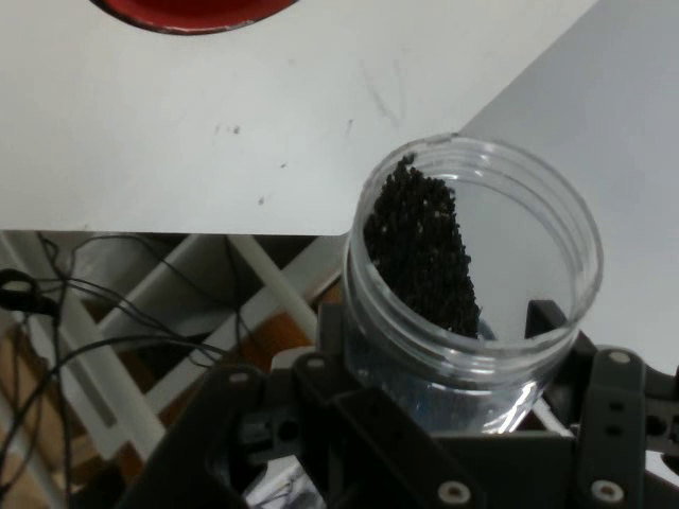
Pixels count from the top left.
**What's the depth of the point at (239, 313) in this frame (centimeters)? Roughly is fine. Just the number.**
127

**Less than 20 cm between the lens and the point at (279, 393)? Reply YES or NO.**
YES

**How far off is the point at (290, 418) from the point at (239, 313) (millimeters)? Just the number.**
1150

